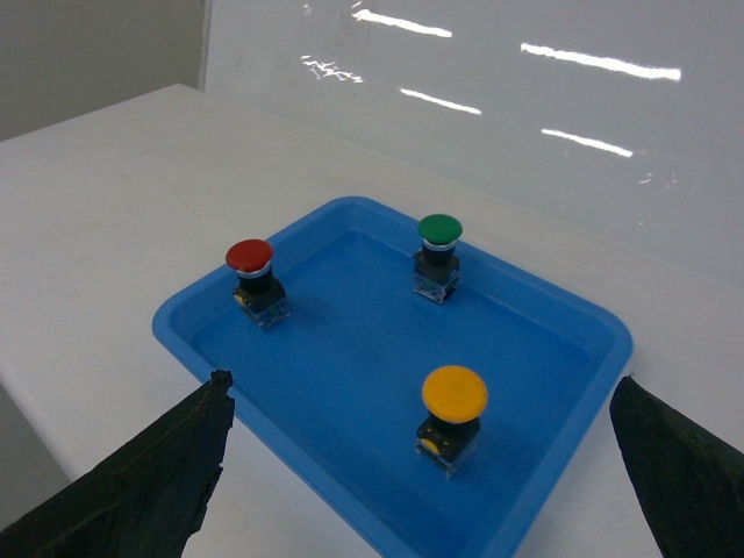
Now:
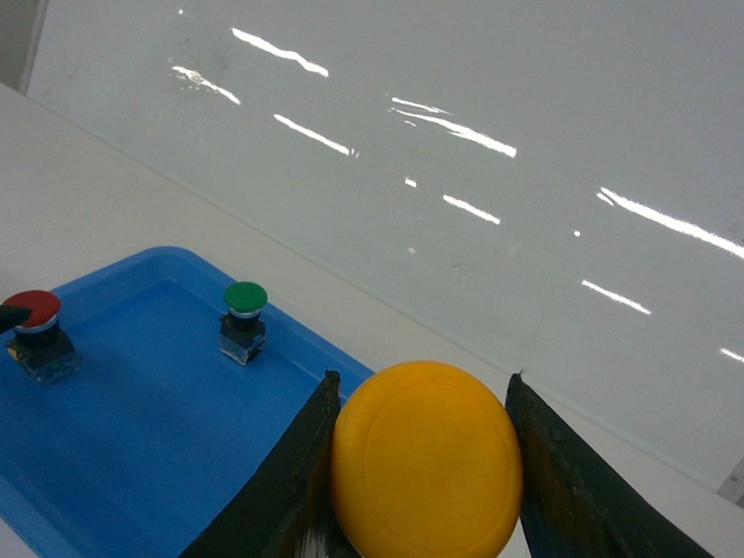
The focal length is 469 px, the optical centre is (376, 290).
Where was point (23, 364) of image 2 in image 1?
[247, 309]
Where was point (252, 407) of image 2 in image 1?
[457, 343]
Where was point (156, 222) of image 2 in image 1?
[329, 181]
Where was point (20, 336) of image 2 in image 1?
[243, 282]
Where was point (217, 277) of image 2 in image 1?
[400, 219]
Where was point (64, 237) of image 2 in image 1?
[255, 203]
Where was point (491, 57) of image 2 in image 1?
out of view
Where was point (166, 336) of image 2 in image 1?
[361, 281]
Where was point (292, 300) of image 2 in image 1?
[475, 238]
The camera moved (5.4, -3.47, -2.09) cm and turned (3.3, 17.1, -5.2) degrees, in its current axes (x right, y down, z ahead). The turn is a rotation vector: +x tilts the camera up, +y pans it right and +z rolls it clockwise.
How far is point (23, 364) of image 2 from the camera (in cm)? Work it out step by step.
In image 1: (247, 309)
Lens distortion: small
Without the rotation = (247, 309) rotated by (-3.3, -17.1, 5.2) degrees = (74, 320)
Parallax in x = 74 - 23 = 51 px
Pixels from centre = 74 - 376 = -302 px
Depth = (focal length * move right - pixels from centre * move ahead) / parallax = (469 * 5.4 - (-302) * (-2.09)) / 51 = (2532.6 - 631.18) / 51 = 1901.42 / 51 = 37.3 cm
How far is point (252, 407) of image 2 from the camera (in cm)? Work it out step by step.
In image 1: (457, 343)
Lens distortion: small
Without the rotation = (457, 343) rotated by (-3.3, -17.1, 5.2) degrees = (310, 371)
Parallax in x = 310 - 252 = 58 px
Pixels from centre = 310 - 376 = -66 px
Depth = (focal length * move right - pixels from centre * move ahead) / parallax = (469 * 5.4 - (-66) * (-2.09)) / 58 = (2532.6 - 137.94) / 58 = 2394.66 / 58 = 41.3 cm
